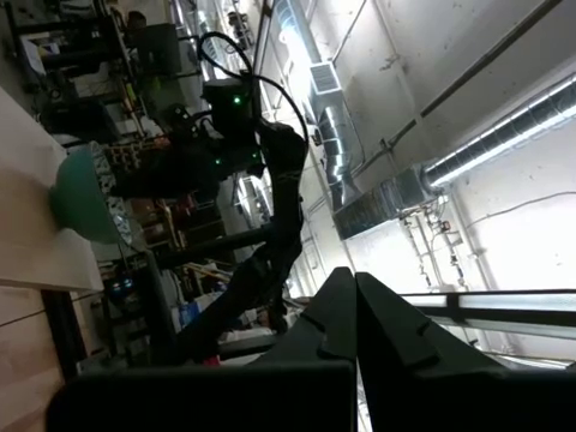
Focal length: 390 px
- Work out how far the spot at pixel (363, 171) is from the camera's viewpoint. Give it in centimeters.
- 281.1 cm
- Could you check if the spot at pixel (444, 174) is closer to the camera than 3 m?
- Yes
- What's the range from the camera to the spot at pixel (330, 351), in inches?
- 2.4 in
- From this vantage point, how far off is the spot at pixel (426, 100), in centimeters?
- 207.6 cm
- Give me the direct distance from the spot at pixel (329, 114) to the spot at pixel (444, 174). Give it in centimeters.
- 111.7 cm
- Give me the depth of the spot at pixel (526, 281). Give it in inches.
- 69.1 in
